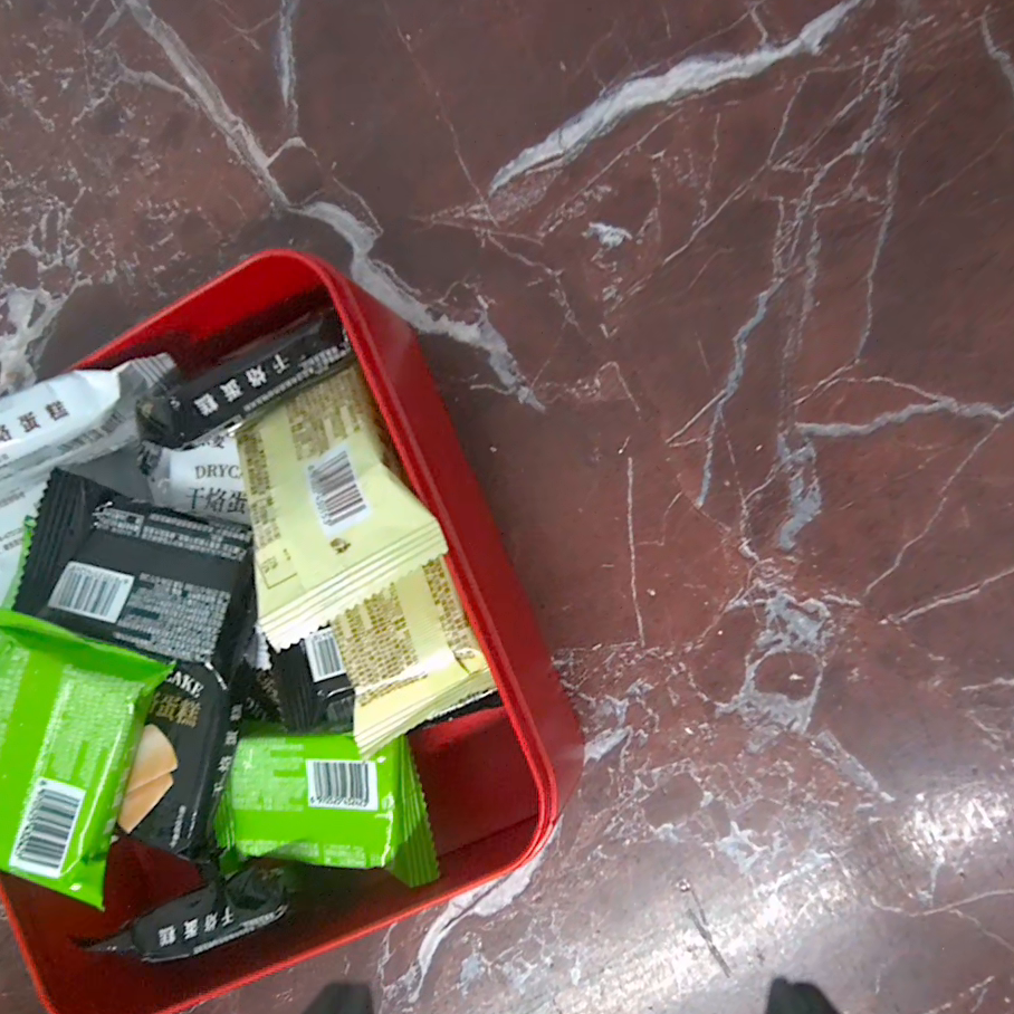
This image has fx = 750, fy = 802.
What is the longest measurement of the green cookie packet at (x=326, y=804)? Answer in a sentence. The longest side of the green cookie packet at (x=326, y=804) is approximately 7cm.
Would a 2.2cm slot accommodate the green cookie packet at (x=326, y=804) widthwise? No.
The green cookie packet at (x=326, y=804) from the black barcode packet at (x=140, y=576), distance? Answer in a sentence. The distance of the green cookie packet at (x=326, y=804) from the black barcode packet at (x=140, y=576) is about 9cm.
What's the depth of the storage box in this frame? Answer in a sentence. Along the camera's viewing axis, the storage box is 27cm out.
